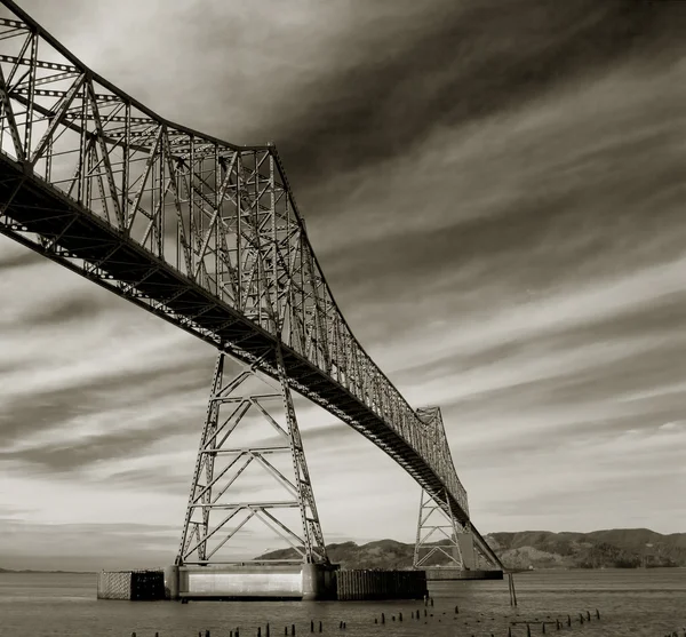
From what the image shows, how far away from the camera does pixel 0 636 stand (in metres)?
43.5

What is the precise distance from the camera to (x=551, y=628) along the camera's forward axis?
46.9 m

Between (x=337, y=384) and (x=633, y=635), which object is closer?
(x=633, y=635)

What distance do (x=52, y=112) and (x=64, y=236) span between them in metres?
5.37

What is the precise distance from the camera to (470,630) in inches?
1742

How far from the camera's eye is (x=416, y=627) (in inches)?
1746

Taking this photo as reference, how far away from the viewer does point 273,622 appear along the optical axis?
44000 mm

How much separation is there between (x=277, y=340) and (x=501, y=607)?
3339 cm

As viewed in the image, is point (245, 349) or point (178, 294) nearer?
point (178, 294)

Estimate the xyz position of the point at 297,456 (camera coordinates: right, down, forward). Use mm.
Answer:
(-2797, 8569, 47312)

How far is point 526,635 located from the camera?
42.3 metres

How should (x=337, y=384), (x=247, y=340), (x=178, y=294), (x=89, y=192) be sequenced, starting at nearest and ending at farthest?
(x=89, y=192) → (x=178, y=294) → (x=247, y=340) → (x=337, y=384)

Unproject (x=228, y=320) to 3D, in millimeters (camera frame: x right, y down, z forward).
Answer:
(-6896, 137, 45844)

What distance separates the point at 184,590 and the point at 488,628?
1876 cm

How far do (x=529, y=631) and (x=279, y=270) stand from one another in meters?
28.6

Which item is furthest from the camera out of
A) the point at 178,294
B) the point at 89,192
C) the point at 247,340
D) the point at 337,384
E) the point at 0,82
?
the point at 337,384

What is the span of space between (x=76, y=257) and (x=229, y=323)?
1204 centimetres

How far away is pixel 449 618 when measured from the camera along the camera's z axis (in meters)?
52.4

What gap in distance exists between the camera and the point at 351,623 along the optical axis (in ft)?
143

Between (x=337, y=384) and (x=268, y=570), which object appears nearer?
(x=268, y=570)

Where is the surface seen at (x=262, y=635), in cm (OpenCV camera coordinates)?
(-404, 1586, 3825)

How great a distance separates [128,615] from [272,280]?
76.9 feet

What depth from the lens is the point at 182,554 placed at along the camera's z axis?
47750 mm
